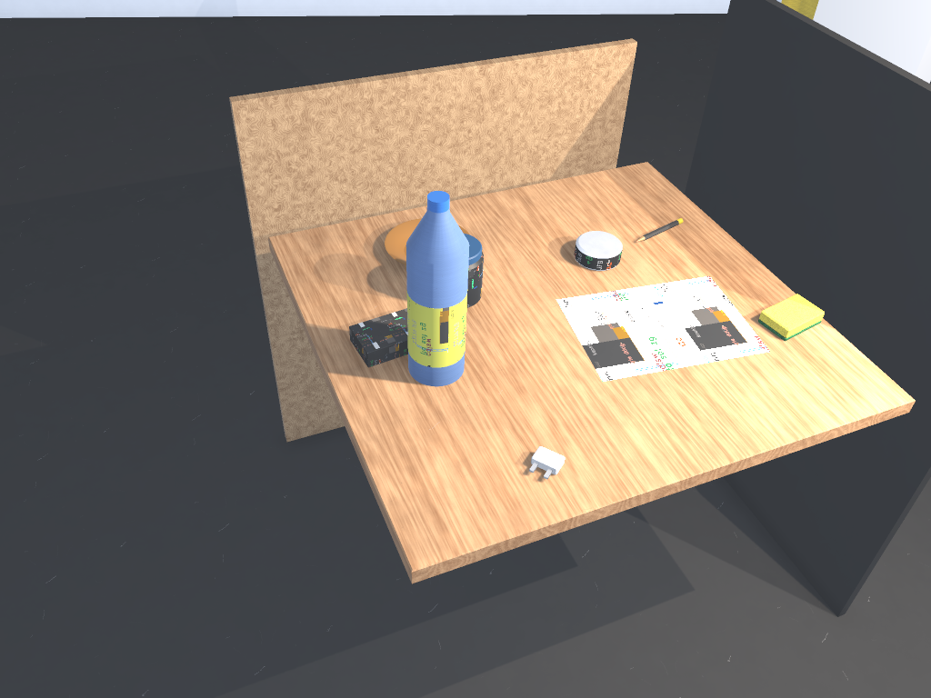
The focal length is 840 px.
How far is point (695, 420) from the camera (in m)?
1.261
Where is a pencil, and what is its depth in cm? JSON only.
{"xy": [660, 230], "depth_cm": 162.1}
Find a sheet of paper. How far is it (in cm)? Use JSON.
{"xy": [659, 328], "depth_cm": 141.6}
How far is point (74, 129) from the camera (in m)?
3.291
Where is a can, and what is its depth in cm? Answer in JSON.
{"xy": [598, 250], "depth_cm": 151.9}
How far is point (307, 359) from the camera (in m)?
1.982
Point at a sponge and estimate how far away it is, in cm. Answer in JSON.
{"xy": [791, 317], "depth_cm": 141.0}
